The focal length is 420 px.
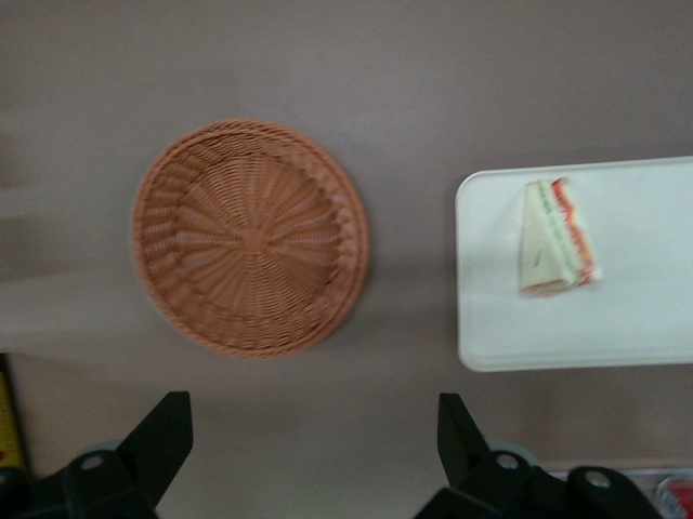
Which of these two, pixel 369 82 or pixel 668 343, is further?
pixel 668 343

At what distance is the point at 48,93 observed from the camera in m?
0.54

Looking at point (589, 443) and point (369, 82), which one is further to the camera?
point (589, 443)

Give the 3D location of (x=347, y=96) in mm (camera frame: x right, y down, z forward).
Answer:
(-3, -209, 520)

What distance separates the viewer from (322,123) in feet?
1.73

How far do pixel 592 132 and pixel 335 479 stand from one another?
0.59m

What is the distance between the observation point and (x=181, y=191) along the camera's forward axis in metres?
0.54

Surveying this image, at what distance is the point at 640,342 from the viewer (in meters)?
0.55

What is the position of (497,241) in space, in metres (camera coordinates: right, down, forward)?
(0.190, -0.030, 0.539)

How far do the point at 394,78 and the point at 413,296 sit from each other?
0.910 ft

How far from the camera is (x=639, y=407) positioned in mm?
570

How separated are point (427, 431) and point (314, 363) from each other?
18.9cm

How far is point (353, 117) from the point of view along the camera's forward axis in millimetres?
523

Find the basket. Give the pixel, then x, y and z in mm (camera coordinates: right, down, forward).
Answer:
[252, 238], at (-126, -35, 548)

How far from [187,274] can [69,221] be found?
18.3 centimetres

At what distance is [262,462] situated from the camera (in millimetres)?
623

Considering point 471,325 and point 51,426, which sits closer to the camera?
point 471,325

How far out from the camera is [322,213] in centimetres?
53.4
